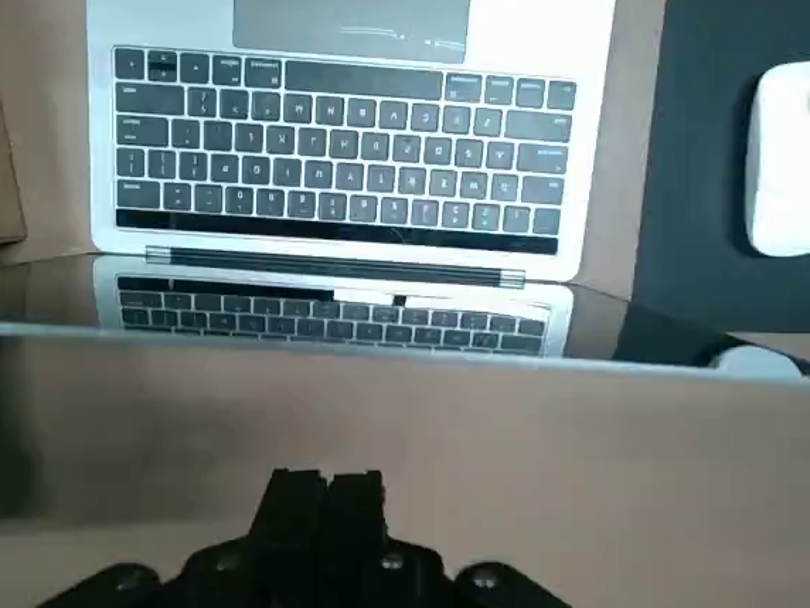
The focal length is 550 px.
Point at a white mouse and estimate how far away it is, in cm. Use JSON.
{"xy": [776, 200], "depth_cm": 32.2}
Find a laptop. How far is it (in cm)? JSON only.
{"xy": [380, 141], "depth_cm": 32.8}
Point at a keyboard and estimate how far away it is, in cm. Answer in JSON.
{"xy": [235, 143], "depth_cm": 32.8}
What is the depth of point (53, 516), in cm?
37.6
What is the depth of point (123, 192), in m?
0.332
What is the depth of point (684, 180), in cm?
34.0
